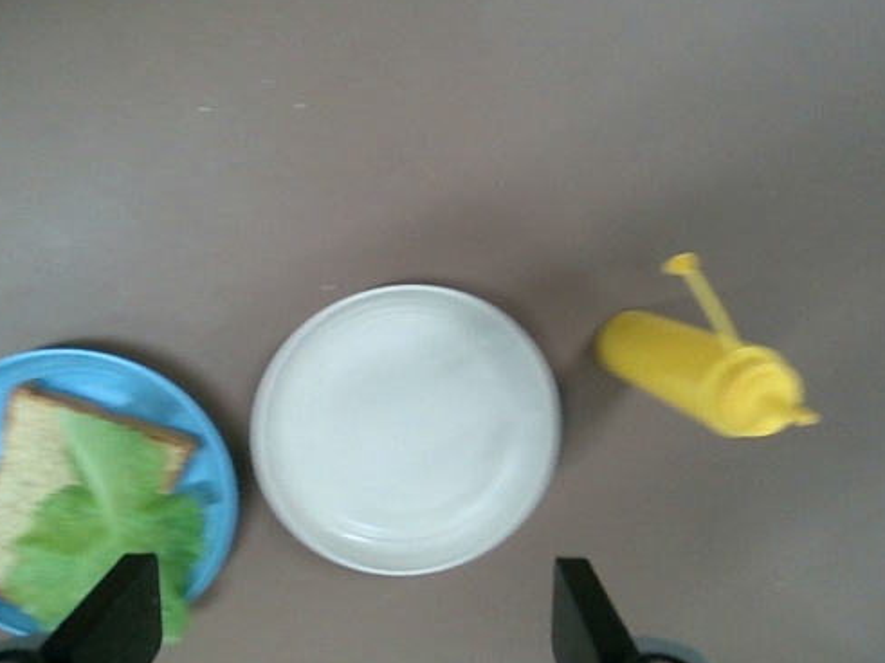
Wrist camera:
Suppose another picture is butted against this photo's left edge. Is the lettuce leaf nearer that shared border than the opposite edge? Return JSON. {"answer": "yes"}
If the robot shifts sideways to the camera's left, does it go away from or toward the lettuce leaf? Return JSON. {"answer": "toward"}
